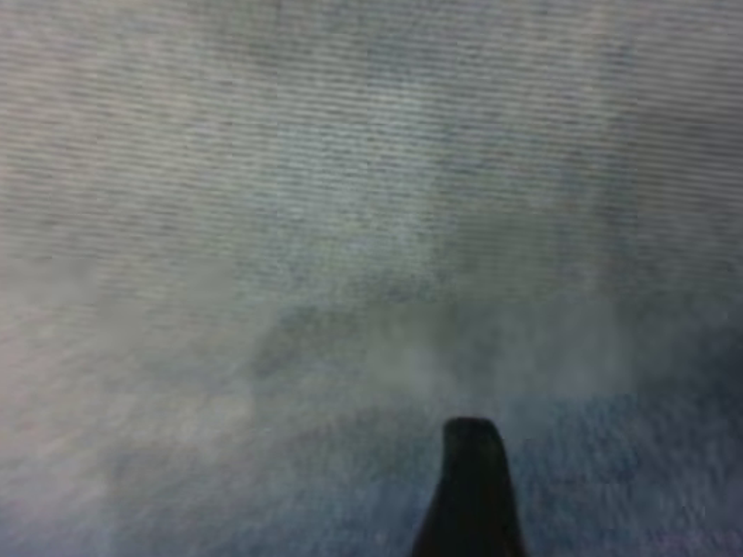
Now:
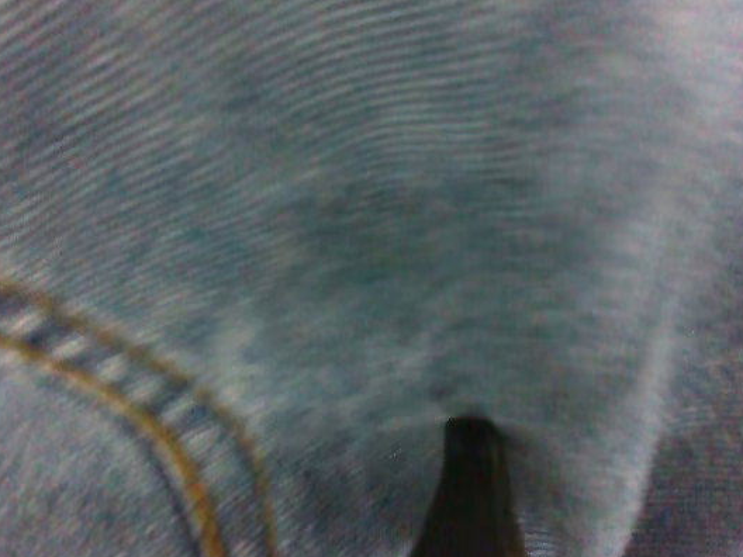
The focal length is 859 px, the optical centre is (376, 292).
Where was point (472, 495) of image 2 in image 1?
on the gripper
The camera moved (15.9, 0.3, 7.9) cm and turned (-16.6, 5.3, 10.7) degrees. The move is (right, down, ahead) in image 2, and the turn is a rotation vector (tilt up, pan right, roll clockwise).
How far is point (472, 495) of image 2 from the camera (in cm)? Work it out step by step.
Same point in image 1: it moves with the camera, so can't triangulate
Estimated depth ≈ 10.1 cm
